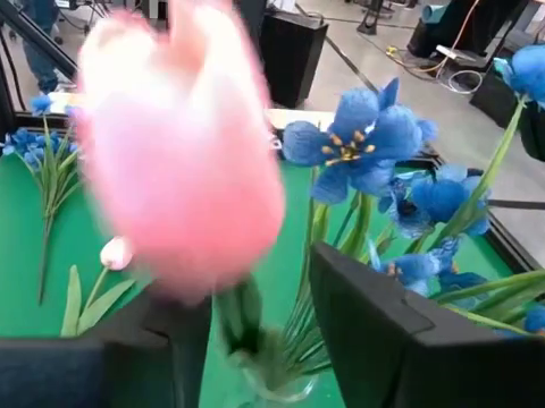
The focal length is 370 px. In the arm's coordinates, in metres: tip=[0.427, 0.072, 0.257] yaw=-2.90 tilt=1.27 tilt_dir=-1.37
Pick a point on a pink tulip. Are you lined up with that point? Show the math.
Pink tulip: at (183, 159)
Where the gripper would land if lowered vertically: below the picture
Gap right in the picture: about -0.023 m
Gap up in the picture: about -0.016 m, ignoring height (the point only appears above the landing spot because of the viewpoint)
Picture right, in the arm's axes = (cos(yaw), sin(yaw)) = (cos(-2.90), sin(-2.90)) = (-0.971, -0.239)
Picture up, in the arm's axes = (-sin(yaw), cos(yaw)) = (0.239, -0.971)
Move = gap right * picture right + gap up * picture up = -0.023 * (-0.971, -0.239) + (-0.016) * (0.239, -0.971) = (0.019, 0.021) m
Target = tip + move = (0.427, 0.072) + (0.019, 0.021) = (0.446, 0.093) m
Length of the move = sqrt(0.019^2 + 0.021^2) = 0.028 m
Lined up (within 0.02 m)? 0.028 >= 0.02, so no
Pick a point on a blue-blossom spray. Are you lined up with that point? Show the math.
Blue-blossom spray: at (393, 147)
Where the gripper would land if lowered vertically: below the picture
Gap right in the picture: about 0.033 m
Gap up in the picture: about 0.012 m
Picture right, in the arm's axes = (cos(yaw), sin(yaw)) = (cos(-2.90), sin(-2.90)) = (-0.971, -0.239)
Picture up, in the arm's axes = (-sin(yaw), cos(yaw)) = (0.239, -0.971)
Move = gap right * picture right + gap up * picture up = 0.033 * (-0.971, -0.239) + 0.012 * (0.239, -0.971) = (-0.029, -0.020) m
Target = tip + move = (0.427, 0.072) + (-0.029, -0.020) = (0.398, 0.052) m
Length of the move = sqrt((-0.029)^2 + (-0.020)^2) = 0.035 m
Lined up (within 0.02 m)? 0.035 >= 0.02, so no
